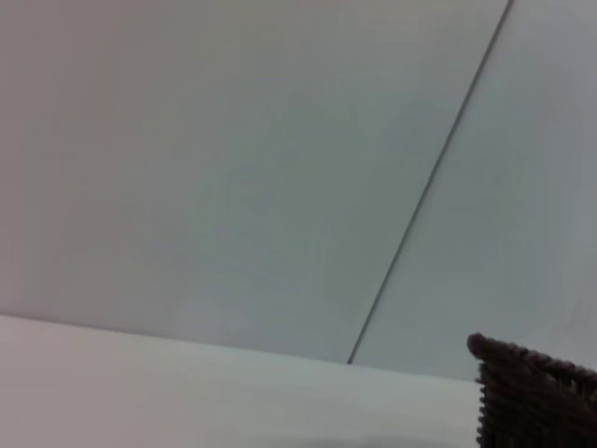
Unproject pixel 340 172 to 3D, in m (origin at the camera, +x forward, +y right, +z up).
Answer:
(0.429, 0.036, 0.041)

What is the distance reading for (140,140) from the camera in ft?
1.24

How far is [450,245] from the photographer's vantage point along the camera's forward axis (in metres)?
0.48

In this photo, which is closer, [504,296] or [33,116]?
[33,116]

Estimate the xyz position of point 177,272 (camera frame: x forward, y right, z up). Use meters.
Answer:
(0.430, -0.087, -0.035)

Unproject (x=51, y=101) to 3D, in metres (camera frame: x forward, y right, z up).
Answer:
(0.350, -0.147, 0.076)

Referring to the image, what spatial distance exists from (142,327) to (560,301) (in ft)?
1.27

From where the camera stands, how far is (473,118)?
43.4 cm

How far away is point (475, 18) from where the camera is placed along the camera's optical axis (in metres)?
0.40

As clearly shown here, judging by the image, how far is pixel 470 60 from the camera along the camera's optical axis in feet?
1.36

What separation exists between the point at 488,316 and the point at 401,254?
124 mm

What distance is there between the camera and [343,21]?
14.96 inches

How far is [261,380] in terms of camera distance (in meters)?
0.45

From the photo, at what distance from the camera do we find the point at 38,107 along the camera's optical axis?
0.35 meters

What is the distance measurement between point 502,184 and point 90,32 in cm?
32.9

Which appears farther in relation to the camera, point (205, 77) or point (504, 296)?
point (504, 296)

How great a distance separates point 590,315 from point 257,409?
0.36m

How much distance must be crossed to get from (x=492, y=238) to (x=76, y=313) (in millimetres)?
342

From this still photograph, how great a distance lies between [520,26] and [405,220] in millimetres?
165

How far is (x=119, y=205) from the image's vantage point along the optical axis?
0.40 meters
